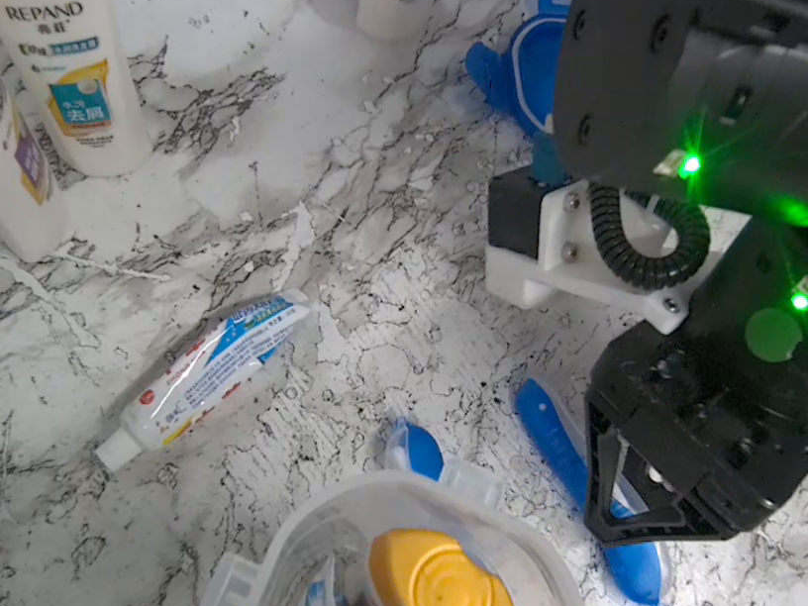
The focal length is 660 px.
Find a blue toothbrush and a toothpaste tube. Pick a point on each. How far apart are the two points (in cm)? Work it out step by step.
Blue toothbrush: pixel (636, 565), depth: about 27.5 cm
Toothpaste tube: pixel (226, 354), depth: about 26.7 cm
Offset across the image: about 18.6 cm
Depth offset = 27.5 - 26.7 = 0.8 cm
Total distance = sqrt(offset across the image^2 + depth offset^2) = sqrt(18.6^2 + 0.8^2) = 18.6 cm
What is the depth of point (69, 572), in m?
0.245
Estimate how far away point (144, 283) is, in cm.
28.0
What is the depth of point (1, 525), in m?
0.244
